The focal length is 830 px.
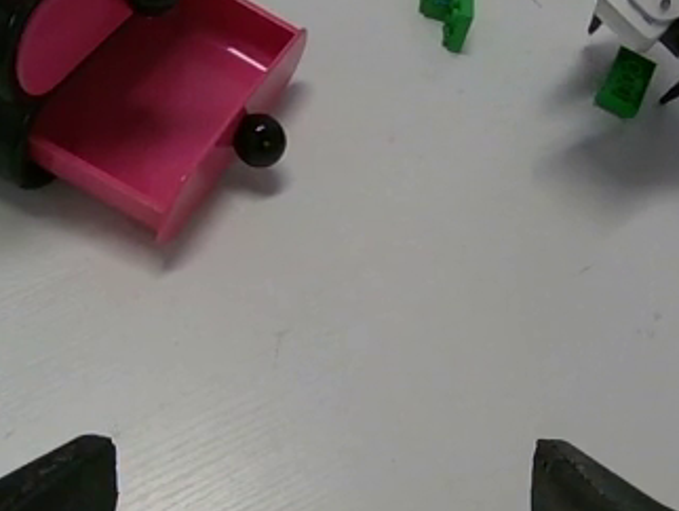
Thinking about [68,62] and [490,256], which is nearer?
[68,62]

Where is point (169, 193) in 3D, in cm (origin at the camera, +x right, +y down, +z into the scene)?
(-9.5, -3.4, 47.4)

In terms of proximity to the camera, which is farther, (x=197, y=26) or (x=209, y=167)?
(x=197, y=26)

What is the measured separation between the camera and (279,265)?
0.471m

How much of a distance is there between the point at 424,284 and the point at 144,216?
163 millimetres

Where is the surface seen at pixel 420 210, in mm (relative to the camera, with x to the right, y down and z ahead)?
(50, -27, 520)

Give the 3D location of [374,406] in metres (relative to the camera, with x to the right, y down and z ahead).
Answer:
(0.018, 0.079, 0.429)

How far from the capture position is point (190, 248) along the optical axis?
1.523 feet

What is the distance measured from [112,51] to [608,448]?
37.3 cm

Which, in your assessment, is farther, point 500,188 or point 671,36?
point 500,188

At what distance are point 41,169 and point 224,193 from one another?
10.2 cm

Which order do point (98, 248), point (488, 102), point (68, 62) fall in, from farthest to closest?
point (488, 102) > point (98, 248) > point (68, 62)

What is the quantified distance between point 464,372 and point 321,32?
275 mm

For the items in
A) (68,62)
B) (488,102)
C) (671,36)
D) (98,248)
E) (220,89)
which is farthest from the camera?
(488,102)

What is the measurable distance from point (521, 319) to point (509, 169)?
0.392ft

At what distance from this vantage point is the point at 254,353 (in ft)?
1.419

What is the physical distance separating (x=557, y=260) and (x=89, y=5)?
30.3 cm

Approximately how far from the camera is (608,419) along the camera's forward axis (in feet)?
1.498

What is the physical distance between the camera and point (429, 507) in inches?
15.78

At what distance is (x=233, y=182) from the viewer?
1.641 feet

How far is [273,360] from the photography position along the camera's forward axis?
433 mm

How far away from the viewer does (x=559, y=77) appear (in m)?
0.633

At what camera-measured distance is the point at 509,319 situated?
484mm
